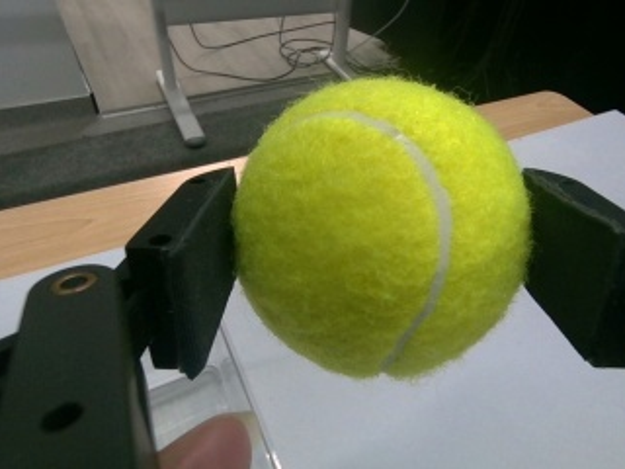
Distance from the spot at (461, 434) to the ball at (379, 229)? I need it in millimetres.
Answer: 219 mm
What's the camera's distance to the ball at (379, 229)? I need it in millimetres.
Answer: 80 mm
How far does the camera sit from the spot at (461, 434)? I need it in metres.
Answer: 0.246 m
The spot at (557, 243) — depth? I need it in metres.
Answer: 0.088 m
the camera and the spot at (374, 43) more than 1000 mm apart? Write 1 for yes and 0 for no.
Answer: 1
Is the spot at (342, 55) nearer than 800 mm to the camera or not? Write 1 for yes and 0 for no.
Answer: 0
